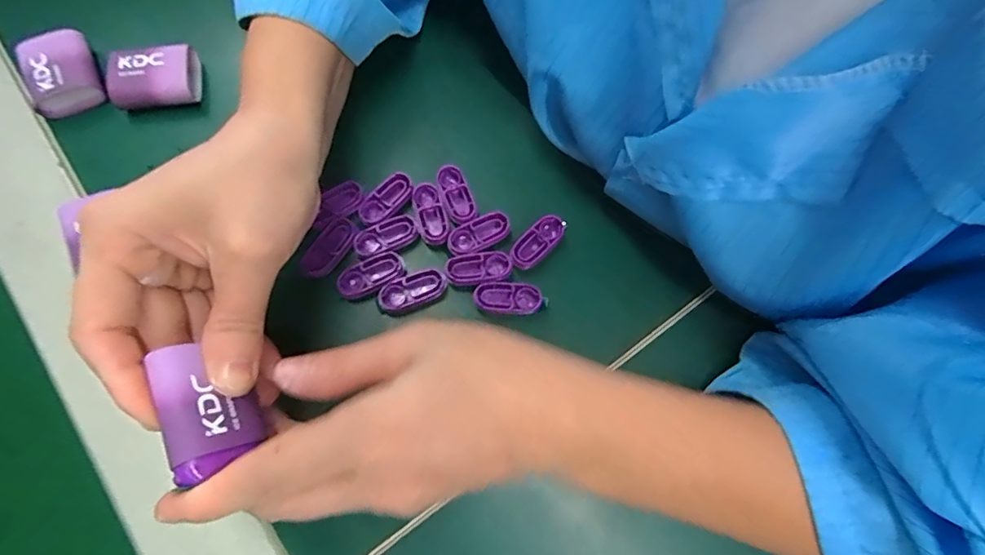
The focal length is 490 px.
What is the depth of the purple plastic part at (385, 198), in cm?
26.2
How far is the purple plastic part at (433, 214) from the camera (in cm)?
25.9
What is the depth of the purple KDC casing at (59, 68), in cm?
27.3
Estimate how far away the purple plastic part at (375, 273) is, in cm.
24.8
